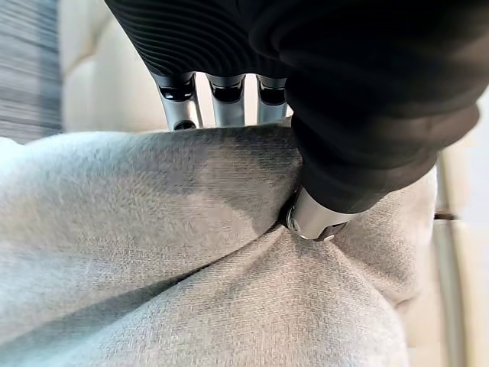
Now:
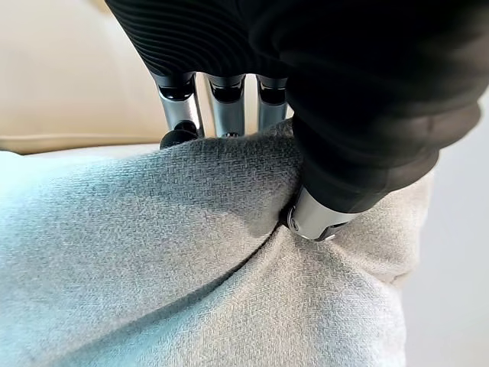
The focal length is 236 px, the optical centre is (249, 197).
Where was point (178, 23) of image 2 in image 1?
on the gripper
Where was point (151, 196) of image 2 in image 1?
moved
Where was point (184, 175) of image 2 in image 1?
moved
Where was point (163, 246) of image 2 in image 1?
moved
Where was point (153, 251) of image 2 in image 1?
moved
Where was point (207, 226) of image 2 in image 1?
moved
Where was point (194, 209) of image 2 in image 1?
moved
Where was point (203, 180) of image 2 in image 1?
moved
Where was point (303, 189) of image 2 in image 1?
on the gripper
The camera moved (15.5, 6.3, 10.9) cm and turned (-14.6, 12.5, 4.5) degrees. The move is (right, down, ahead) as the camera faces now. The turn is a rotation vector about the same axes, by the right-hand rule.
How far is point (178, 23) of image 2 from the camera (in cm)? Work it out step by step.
Match in image 1: it moves with the camera, so can't triangulate
Depth ≈ 6.5 cm
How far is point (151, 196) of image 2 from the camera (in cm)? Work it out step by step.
Match in image 1: it moved, so can't triangulate
Depth ≈ 7.3 cm
